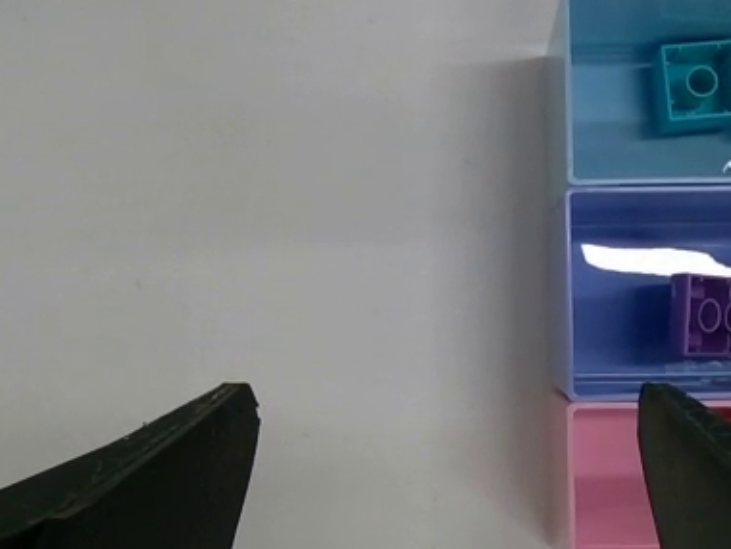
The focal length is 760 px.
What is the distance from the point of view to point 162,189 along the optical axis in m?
0.350

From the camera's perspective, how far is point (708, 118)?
11.56 inches

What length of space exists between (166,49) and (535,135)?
168 mm

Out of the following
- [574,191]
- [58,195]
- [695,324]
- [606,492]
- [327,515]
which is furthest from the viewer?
[58,195]

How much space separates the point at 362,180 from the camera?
1.107ft

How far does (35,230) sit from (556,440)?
0.805 feet

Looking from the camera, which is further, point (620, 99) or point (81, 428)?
point (81, 428)

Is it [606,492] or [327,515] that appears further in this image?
[327,515]

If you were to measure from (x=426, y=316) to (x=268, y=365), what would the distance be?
7.2 cm

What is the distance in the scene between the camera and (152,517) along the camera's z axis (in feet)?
0.350

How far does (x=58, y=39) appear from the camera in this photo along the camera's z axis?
361 mm

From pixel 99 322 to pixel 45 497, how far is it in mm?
267

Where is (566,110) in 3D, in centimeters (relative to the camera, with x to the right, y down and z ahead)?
(6.9, -5.6, 25.5)

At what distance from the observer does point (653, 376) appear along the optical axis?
0.307 m

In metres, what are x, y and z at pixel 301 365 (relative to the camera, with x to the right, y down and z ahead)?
(-0.027, 0.040, 0.335)

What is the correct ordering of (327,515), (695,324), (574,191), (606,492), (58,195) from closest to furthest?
(574,191), (695,324), (606,492), (327,515), (58,195)

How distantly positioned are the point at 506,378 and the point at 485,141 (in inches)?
4.10

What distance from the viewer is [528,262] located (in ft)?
1.065

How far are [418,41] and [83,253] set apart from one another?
17.5 centimetres

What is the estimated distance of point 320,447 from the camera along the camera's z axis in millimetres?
331

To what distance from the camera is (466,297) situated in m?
0.327

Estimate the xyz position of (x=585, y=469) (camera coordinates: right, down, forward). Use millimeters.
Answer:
(94, 83, 310)

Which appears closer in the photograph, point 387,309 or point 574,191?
point 574,191
